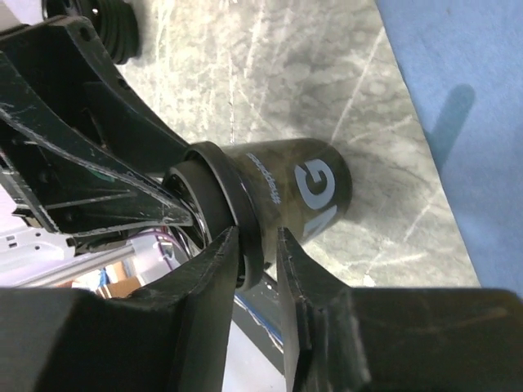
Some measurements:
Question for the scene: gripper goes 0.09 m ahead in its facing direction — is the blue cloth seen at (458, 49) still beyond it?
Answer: no
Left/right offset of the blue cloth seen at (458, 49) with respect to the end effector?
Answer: 0.087 m right
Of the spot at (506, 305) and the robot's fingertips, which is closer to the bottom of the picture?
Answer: the spot at (506, 305)
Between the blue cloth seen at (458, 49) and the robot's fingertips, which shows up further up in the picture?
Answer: the blue cloth seen at (458, 49)
